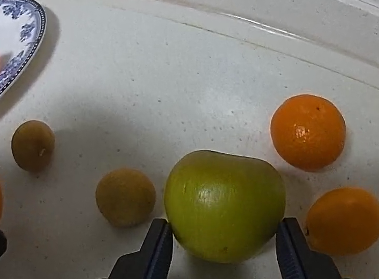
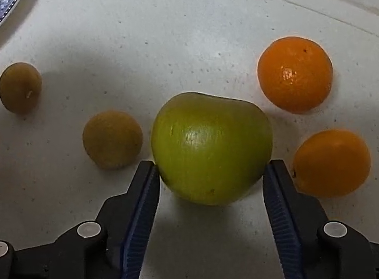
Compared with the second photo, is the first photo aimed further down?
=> no
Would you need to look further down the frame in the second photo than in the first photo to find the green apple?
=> no
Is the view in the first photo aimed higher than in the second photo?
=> yes
